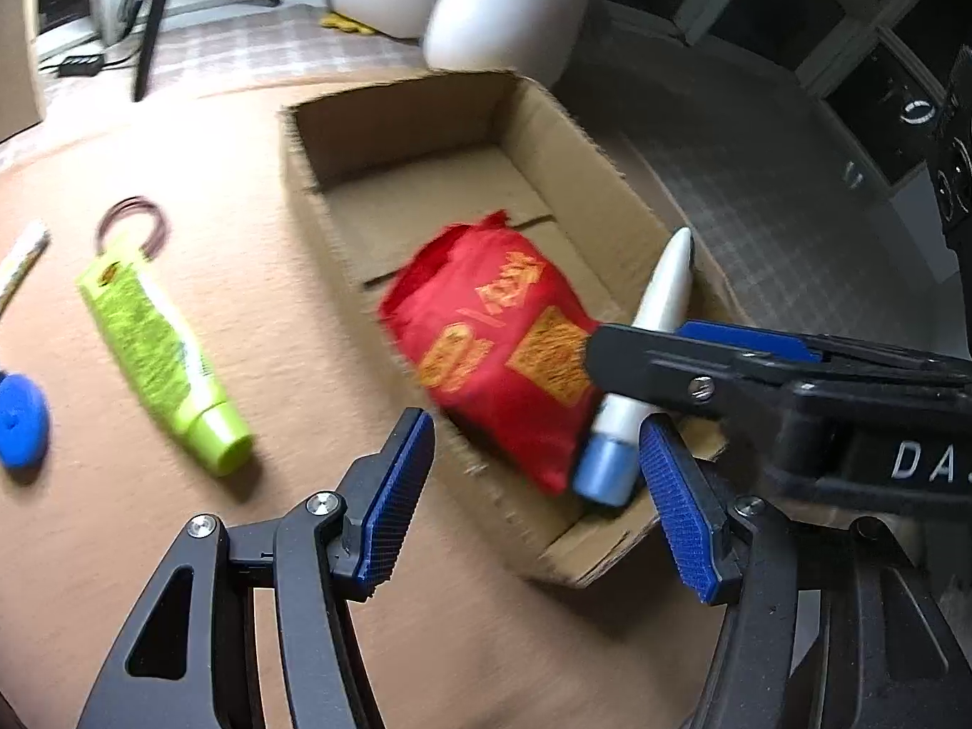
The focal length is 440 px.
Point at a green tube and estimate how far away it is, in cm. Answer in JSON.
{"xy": [171, 367], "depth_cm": 14.8}
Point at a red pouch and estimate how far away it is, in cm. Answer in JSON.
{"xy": [492, 328], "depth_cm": 19.0}
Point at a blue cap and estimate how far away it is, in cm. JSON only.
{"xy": [607, 470], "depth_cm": 18.3}
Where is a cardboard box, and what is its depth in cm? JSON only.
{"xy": [385, 163], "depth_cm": 26.6}
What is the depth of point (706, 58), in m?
0.721
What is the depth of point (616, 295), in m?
0.289
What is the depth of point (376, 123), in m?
0.236
